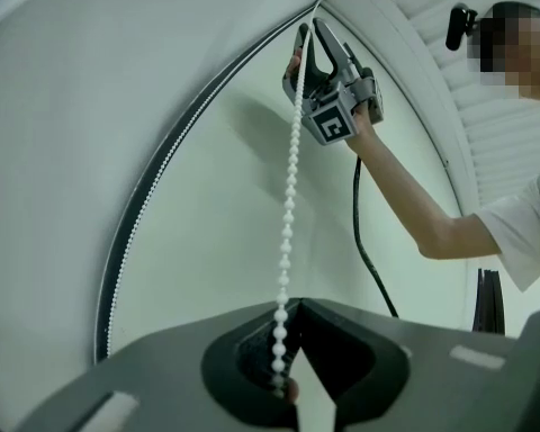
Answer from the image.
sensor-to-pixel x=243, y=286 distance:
21.8 centimeters
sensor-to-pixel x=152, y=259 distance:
18.0 centimeters
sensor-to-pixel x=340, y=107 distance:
17.6 centimeters
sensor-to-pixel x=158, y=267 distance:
18.1 centimeters
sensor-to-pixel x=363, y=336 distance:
5.1 centimeters
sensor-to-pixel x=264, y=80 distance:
29.1 centimeters
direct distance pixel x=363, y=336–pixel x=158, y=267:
21.1 centimeters
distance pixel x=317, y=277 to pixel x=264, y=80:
38.7 centimeters
